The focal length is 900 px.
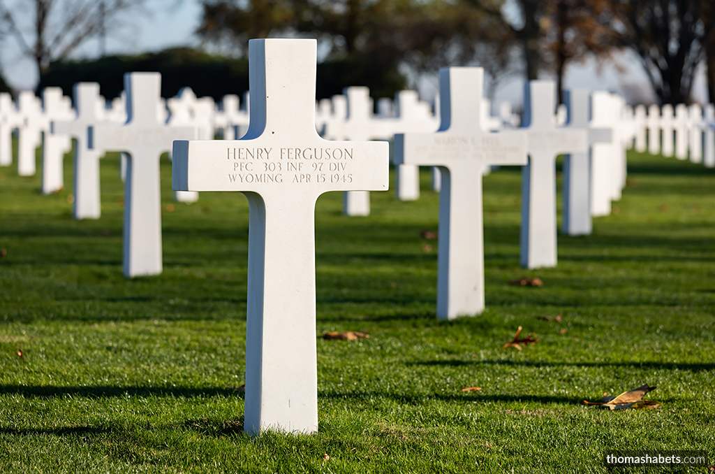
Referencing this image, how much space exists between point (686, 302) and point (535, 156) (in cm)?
231

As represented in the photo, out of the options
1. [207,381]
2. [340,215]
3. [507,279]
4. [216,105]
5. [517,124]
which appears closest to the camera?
[207,381]

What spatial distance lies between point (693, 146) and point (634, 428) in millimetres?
26266

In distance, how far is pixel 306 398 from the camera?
4.15m

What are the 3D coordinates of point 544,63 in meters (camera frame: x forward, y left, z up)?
(53.16, -11.02, 10.16)

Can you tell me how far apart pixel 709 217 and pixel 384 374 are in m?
9.96

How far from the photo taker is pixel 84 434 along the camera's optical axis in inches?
161

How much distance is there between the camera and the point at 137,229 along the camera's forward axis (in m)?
8.64

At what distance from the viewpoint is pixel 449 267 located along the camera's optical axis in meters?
6.83

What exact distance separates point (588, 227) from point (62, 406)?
8.50m

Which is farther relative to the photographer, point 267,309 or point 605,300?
point 605,300

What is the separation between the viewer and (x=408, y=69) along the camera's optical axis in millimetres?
48281

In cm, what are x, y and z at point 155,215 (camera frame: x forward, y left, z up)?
(871, 195, 21)

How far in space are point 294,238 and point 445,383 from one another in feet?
5.09

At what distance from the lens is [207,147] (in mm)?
4008

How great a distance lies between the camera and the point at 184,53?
3928 cm

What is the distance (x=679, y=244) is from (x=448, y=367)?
6.48 meters

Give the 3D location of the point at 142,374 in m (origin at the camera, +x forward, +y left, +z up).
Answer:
(5.23, 1.24, -0.79)

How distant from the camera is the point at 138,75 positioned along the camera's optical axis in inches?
348

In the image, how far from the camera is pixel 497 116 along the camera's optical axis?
22531 millimetres

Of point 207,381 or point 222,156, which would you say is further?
point 207,381

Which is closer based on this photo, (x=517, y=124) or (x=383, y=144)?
(x=383, y=144)

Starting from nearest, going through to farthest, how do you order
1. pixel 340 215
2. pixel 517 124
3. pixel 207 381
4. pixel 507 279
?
pixel 207 381 < pixel 507 279 < pixel 340 215 < pixel 517 124
